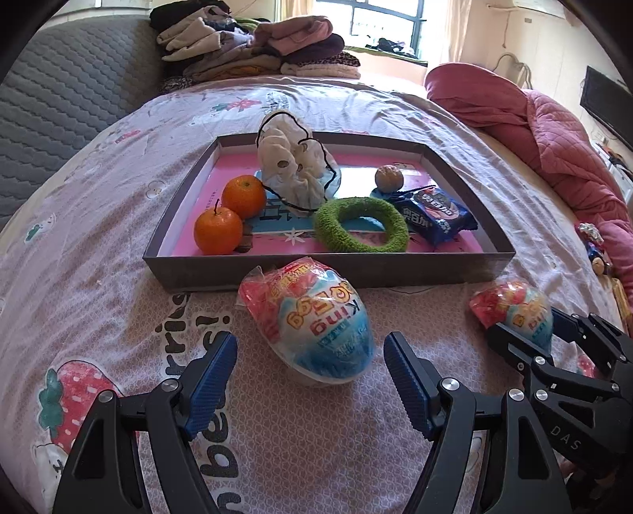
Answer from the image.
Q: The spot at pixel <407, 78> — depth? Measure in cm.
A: About 199.3 cm
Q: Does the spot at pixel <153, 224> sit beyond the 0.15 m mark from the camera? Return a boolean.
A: True
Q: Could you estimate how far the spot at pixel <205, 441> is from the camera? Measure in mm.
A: About 98 mm
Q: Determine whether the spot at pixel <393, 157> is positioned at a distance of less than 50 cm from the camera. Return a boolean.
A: True
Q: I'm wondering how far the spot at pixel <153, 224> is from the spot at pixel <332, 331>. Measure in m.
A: About 0.209 m
